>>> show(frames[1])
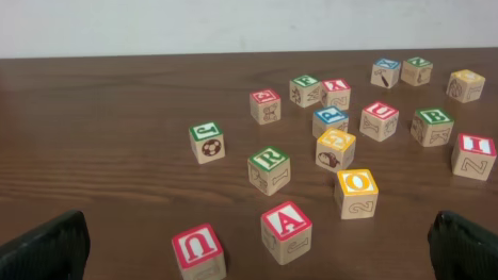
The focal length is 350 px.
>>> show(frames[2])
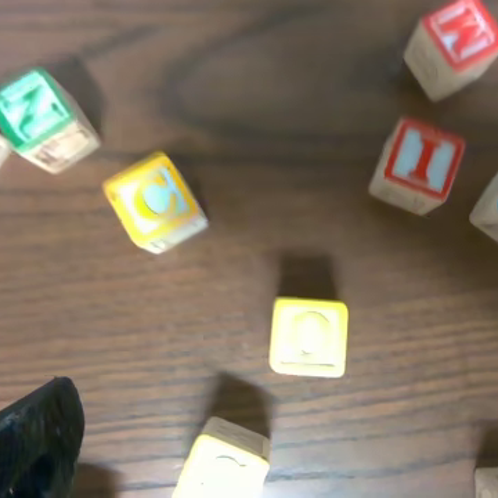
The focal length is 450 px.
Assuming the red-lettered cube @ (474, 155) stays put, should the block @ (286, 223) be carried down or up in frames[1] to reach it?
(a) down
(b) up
b
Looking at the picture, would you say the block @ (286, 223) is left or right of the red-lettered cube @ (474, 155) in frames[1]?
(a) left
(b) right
a
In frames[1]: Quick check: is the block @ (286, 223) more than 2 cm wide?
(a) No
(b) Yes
b
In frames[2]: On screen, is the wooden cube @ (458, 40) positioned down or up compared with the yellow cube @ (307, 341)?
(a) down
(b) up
b
